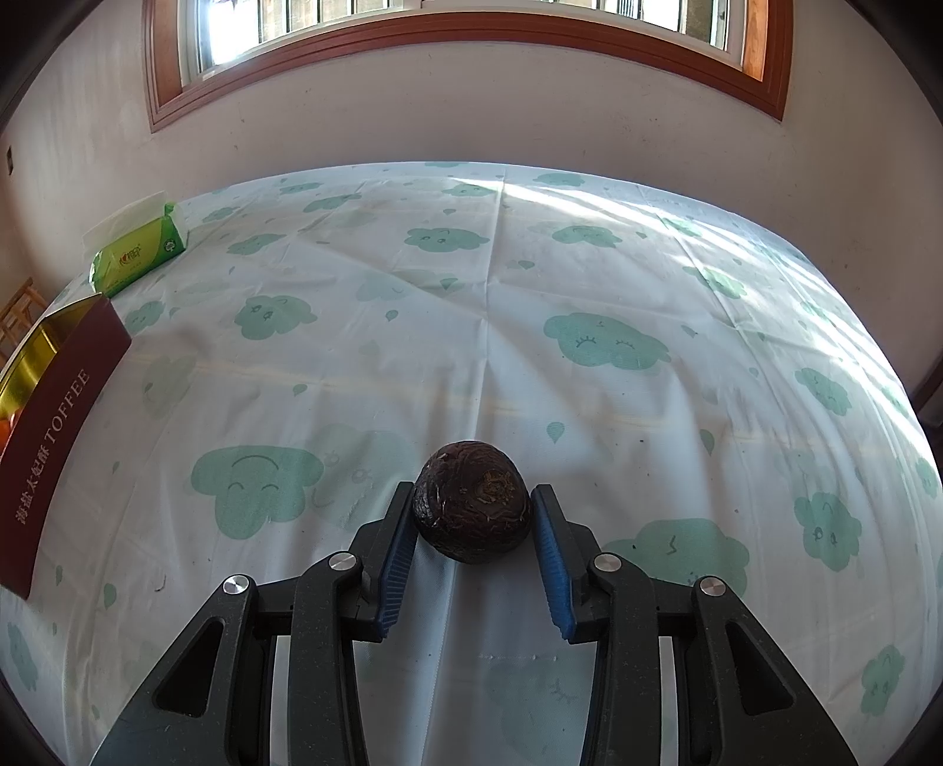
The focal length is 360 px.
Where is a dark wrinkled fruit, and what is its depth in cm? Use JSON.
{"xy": [470, 501], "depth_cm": 10.3}
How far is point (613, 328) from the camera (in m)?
0.192
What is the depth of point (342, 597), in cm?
6.8
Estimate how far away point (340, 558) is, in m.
0.076
